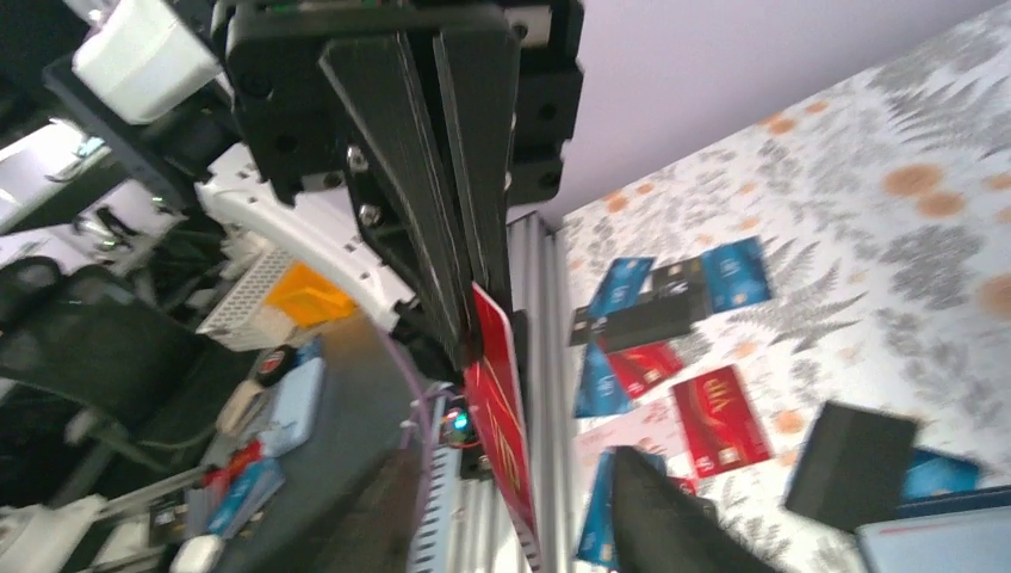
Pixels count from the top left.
Can the hand, opened 9cm, get around the red card at pixel (725, 436)?
Yep.
Tell me the distance between the camera and the blue card at pixel (731, 263). Give it in centimeters.
Roughly 48.2cm.
How far back from the lens is the red card at pixel (725, 436) (centimeters)?
Approximately 37.0cm.
